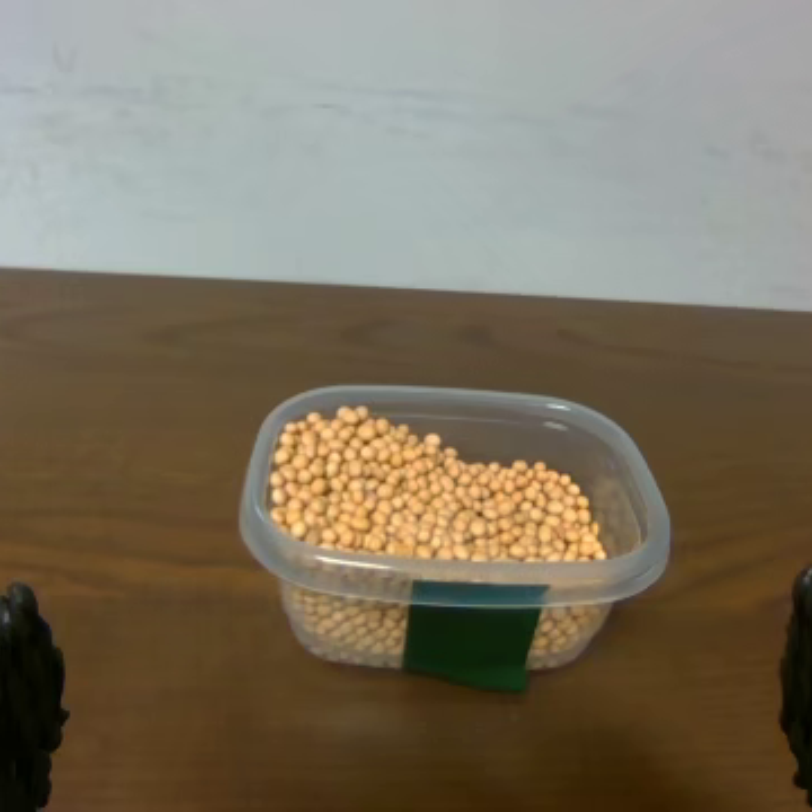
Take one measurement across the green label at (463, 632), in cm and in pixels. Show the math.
Physical span ≈ 4.5 cm
Opposite edges: (409, 626), (530, 640)
Span in the image = √((530 - 409)² + (640 - 626)²) = 122 px
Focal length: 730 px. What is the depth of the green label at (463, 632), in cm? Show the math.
Depth = focal length · physical span / span in the image = 730 · 4.5 / 122 = 26.9 cm
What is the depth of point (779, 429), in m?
0.476
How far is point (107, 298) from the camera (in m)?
0.567
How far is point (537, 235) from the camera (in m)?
0.603
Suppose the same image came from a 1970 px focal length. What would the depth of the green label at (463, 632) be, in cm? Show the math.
Depth = focal length · physical span / span in the image = 1970 · 4.5 / 122 = 72.7 cm
